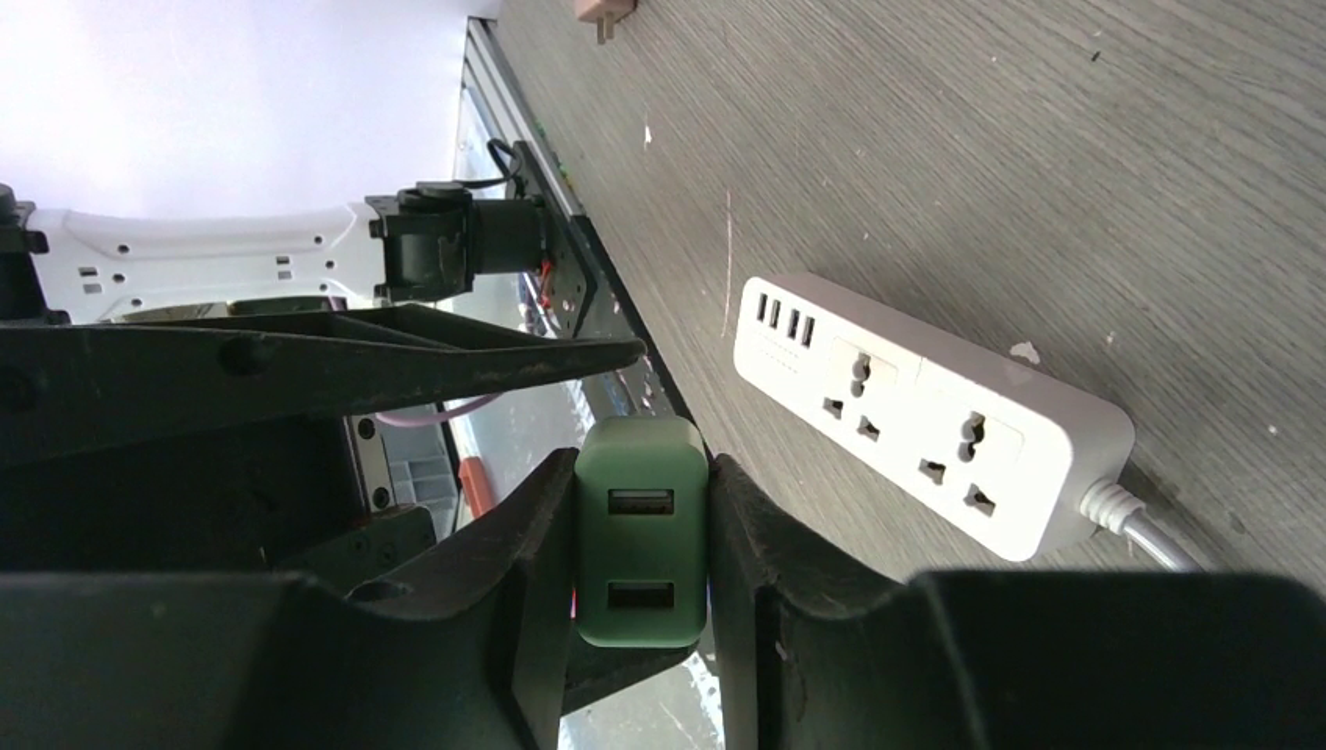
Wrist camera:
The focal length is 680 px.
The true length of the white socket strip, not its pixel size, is 6.5 inches.
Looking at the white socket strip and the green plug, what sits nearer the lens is the green plug.
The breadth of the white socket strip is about 2.2 inches.
